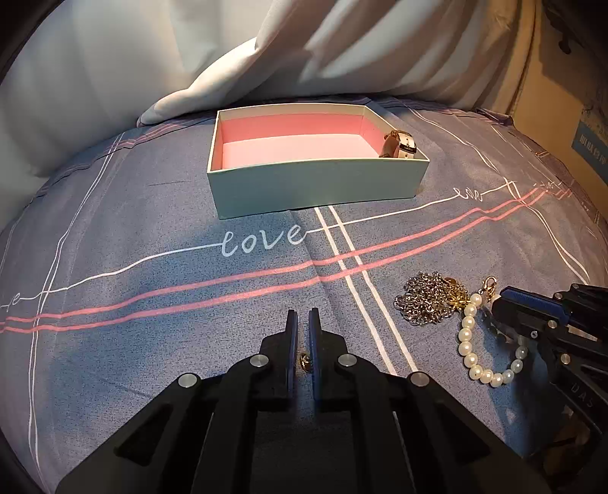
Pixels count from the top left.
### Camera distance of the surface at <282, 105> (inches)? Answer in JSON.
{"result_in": 9.6}

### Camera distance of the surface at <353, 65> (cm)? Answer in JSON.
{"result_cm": 28.6}

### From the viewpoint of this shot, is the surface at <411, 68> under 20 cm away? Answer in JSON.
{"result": false}

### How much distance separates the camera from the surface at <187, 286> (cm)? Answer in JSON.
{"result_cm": 14.3}

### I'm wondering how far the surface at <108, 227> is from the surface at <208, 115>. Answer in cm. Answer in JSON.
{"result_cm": 26.5}

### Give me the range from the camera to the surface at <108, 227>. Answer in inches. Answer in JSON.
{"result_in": 7.0}

